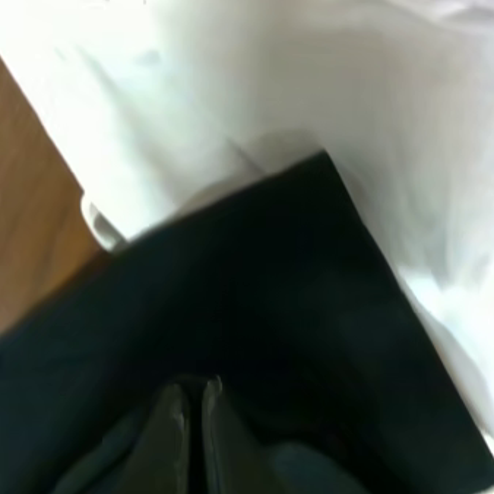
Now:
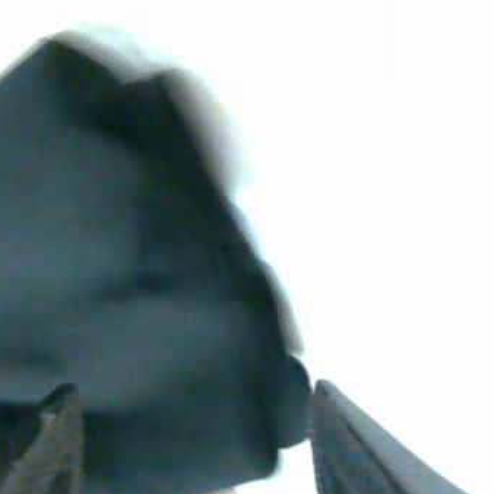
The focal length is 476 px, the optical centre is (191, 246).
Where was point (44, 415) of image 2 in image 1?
on the gripper
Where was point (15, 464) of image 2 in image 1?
on the gripper
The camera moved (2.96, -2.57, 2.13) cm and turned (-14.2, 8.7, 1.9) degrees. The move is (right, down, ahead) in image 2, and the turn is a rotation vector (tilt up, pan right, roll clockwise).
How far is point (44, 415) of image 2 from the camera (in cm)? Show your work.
Same point in image 1: it moves with the camera, so can't triangulate
Depth: about 7.6 cm
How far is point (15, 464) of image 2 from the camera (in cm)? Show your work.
Same point in image 1: it moves with the camera, so can't triangulate
Depth: about 6.2 cm
